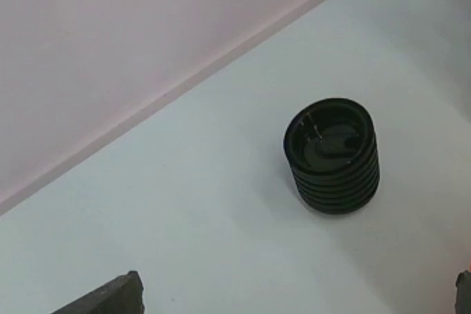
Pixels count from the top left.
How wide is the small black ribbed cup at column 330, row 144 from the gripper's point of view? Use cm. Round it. 9
